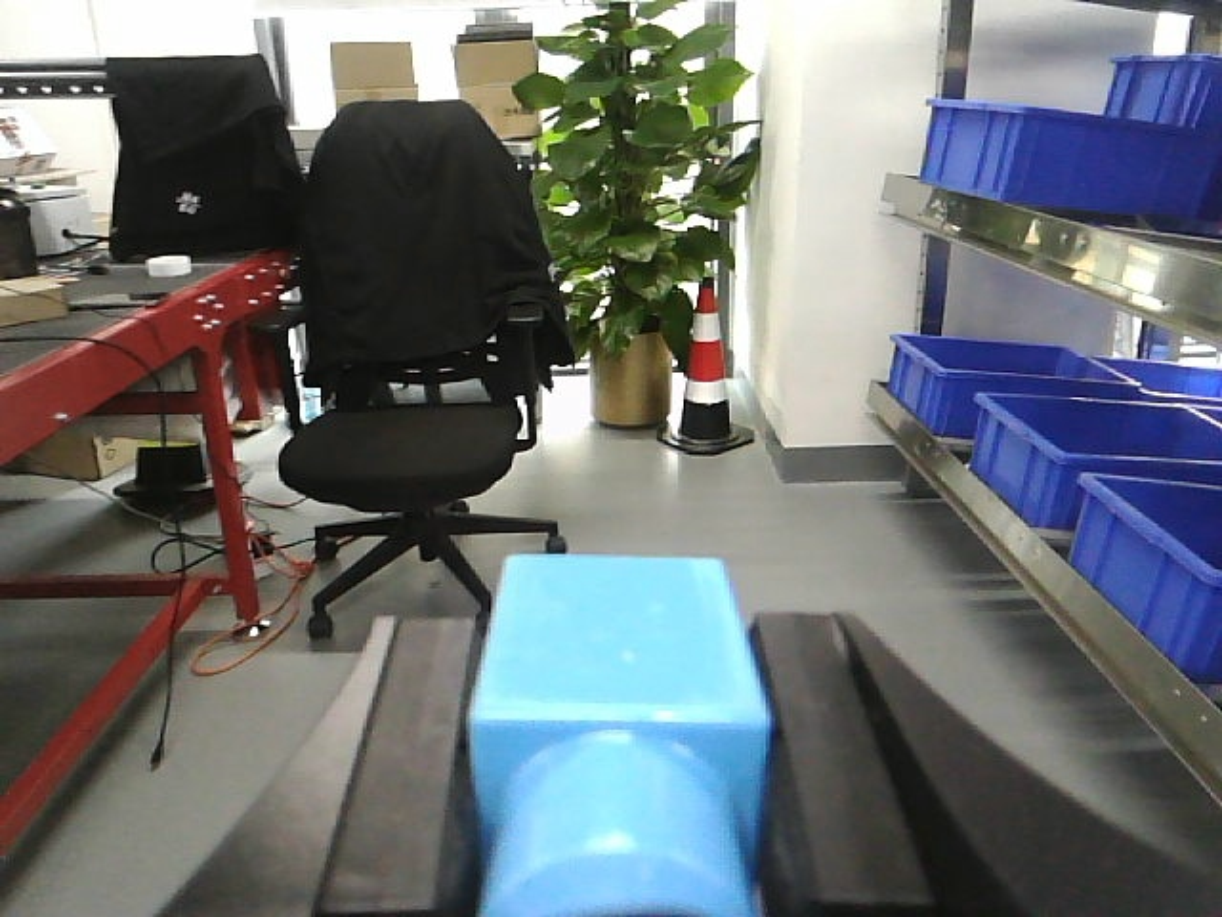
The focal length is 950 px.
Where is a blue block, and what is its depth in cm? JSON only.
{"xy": [621, 725], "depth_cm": 8.5}
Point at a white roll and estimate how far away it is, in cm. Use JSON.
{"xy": [167, 266], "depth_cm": 196.9}
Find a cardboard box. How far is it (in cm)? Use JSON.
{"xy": [27, 297], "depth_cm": 161.5}
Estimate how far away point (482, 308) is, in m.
2.198
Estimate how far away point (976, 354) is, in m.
2.294
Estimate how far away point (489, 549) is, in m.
2.363
